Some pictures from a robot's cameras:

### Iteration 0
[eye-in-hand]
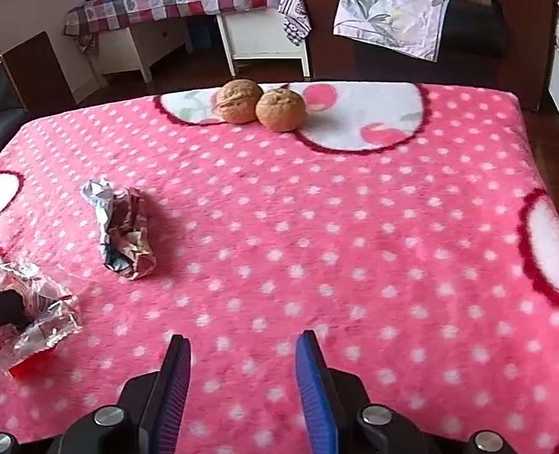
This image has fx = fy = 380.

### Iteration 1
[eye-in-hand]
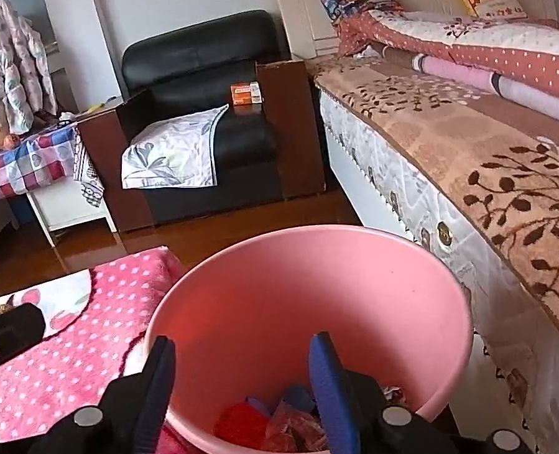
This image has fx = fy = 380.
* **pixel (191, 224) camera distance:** 1558mm
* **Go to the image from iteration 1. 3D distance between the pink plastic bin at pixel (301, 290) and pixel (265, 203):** 1214mm
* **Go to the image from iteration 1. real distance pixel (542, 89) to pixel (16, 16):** 2119mm
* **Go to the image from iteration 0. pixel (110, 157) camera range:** 299mm
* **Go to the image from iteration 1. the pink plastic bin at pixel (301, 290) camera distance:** 353mm
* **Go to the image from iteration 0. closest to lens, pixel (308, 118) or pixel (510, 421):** Pixel (510, 421)
